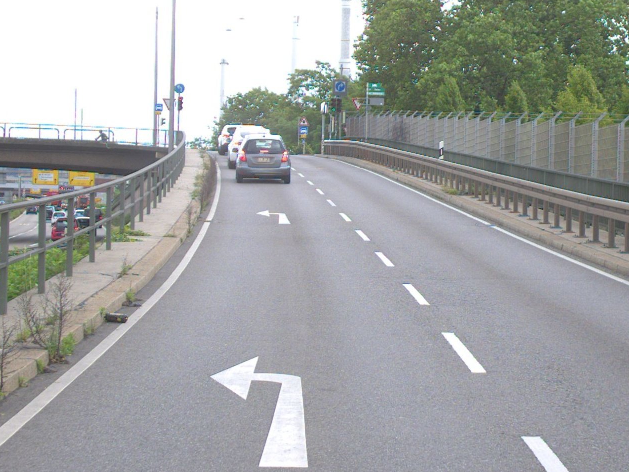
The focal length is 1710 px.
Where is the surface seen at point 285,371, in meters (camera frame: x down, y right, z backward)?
(1.03, -0.22, -13.15)

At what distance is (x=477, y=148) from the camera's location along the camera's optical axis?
5548 cm

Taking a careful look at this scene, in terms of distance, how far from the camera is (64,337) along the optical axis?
1381 cm

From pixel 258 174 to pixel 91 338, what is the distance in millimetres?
41566

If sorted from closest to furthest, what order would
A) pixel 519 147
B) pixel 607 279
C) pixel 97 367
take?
pixel 97 367 → pixel 607 279 → pixel 519 147

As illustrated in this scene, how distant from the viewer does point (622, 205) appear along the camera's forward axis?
2816cm

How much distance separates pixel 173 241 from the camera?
1103 inches

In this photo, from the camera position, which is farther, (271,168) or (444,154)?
(444,154)

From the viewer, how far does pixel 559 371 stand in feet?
44.5

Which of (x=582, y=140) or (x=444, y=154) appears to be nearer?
(x=582, y=140)

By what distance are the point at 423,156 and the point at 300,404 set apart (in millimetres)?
51165

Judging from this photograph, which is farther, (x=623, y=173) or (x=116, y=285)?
(x=623, y=173)

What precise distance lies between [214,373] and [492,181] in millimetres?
33087

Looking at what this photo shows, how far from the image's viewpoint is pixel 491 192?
45.7 m

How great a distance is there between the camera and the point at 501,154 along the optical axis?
49.9 metres

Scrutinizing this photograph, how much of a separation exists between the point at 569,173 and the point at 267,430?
2806 cm

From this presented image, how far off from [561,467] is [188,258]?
56.2 ft

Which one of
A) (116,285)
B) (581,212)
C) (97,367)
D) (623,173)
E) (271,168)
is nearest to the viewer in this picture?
(97,367)

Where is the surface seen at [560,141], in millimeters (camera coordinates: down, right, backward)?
(-2224, 5828, -40402)

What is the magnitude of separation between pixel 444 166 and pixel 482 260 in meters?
31.1

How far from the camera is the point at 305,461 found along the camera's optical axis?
9.26 metres

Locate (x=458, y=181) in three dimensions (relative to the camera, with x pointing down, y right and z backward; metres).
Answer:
(-1.53, 4.10, -48.81)

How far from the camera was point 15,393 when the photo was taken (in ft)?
36.3
